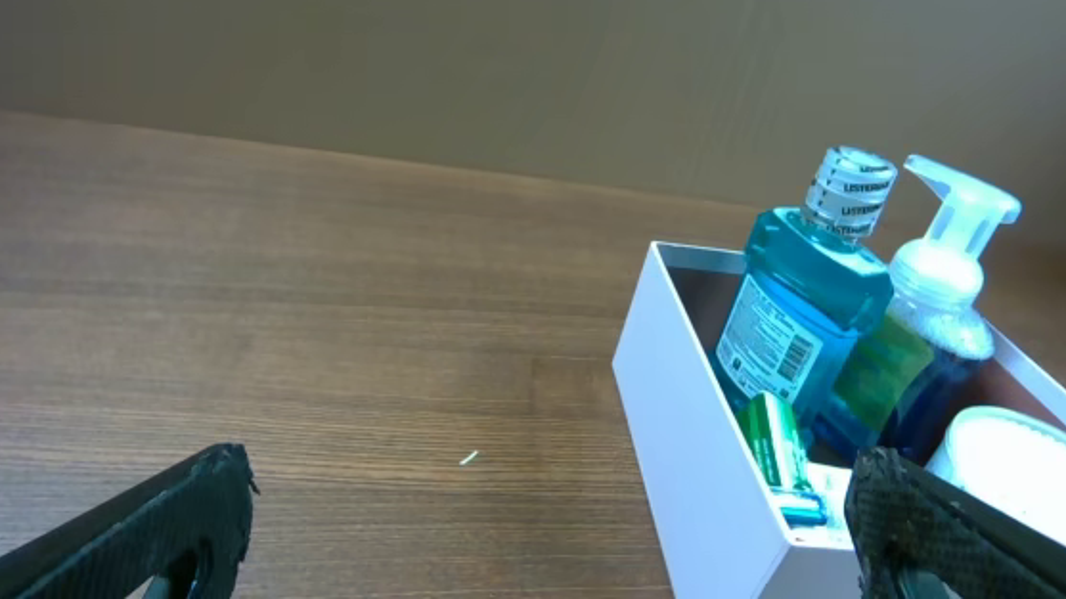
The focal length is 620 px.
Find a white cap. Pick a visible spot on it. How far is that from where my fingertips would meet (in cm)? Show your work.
Where the fingertips would meet: pixel (546, 476), depth ≈ 9.5 cm
White cap: pixel (936, 272), depth ≈ 31.2 cm
Ahead = object depth − fingertip depth = 31.2 − 9.5 = 21.7 cm
Right of the fingertips ≈ 19.6 cm
Down from the fingertips ≈ -2.6 cm
Straight-line distance = √(ahead² + right² + down²) = √(21.7² + 19.6² + (-2.6)²) = 29.4 cm
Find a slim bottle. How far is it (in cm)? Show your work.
Pixel: (816, 284)
Edge pixels: (774, 393), (861, 152)
Size in the image = √((861 − 774)² + (393 − 152)²) = 256 px
Physical size ≈ 12.5 cm
Depth = focal length × physical size / size in the image = 620 × 12.5 / 256 = 30.3 cm
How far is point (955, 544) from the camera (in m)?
0.070
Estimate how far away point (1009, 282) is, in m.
0.641
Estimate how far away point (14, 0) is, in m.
0.496
